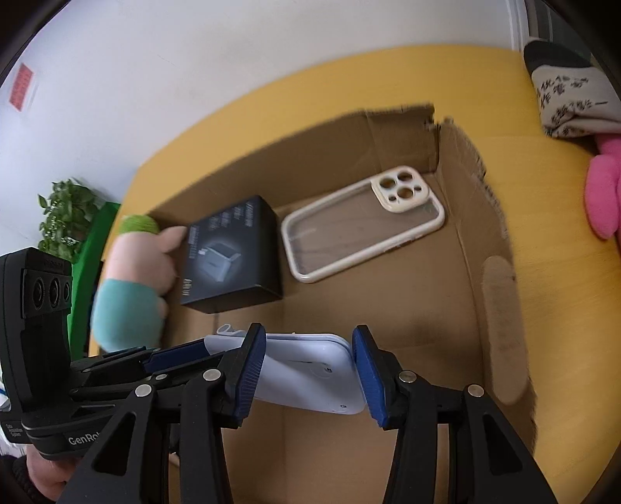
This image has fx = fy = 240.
At what distance from the camera does the black charger box seen at (233, 252) appear? Use metres.
roughly 0.213 m
What's the z-distance of the cardboard box seen at (489, 295) from the camera? Use metres.
roughly 0.097 m
How far is the cream phone case seen at (361, 225) from where the picture was taken? Use metres.
roughly 0.213 m
The pink-and-teal plush seen at (132, 279): less than 0.1 m from camera?
no
I need to know if the point at (274, 455) is closer than 0.07 m to the camera.
no
In the actual world, the pink-and-teal plush seen at (132, 279) is how far from the black charger box seen at (233, 252)? Use metres.
roughly 0.137 m
